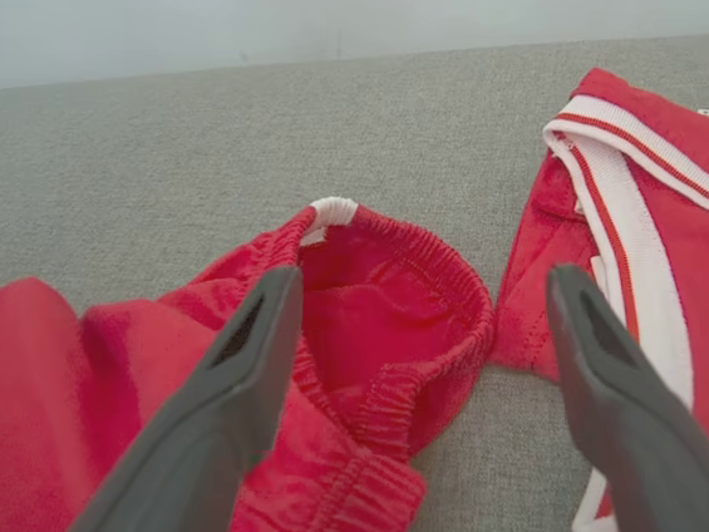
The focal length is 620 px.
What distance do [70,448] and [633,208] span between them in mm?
176

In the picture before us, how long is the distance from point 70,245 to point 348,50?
361mm

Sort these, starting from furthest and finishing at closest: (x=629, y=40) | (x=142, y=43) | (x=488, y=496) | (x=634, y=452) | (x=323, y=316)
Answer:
1. (x=142, y=43)
2. (x=629, y=40)
3. (x=323, y=316)
4. (x=488, y=496)
5. (x=634, y=452)

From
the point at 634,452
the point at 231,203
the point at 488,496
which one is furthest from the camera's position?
the point at 231,203

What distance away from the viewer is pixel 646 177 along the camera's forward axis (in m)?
0.203

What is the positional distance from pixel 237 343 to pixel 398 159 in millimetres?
206

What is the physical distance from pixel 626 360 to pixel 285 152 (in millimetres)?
252

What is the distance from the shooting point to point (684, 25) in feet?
1.539

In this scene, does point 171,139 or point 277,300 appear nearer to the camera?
point 277,300

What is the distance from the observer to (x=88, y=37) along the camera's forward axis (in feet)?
2.111

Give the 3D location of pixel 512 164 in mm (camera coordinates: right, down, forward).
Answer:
(69, -44, 263)

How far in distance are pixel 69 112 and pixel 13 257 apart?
0.155 metres

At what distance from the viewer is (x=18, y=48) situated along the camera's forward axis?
678mm

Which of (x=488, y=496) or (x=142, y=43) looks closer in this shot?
(x=488, y=496)

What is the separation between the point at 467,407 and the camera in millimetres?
191

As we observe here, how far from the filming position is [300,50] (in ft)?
1.940

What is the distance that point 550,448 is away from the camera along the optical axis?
17.6 centimetres

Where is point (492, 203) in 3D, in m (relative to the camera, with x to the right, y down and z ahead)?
(0.057, -0.025, 0.248)

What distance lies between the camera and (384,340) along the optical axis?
8.32 inches

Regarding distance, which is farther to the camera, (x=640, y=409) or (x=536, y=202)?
(x=536, y=202)

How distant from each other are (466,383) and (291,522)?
0.078 m

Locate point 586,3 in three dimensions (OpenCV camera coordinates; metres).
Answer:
(0.193, -0.220, 0.479)

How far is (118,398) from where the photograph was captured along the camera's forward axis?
0.554 feet
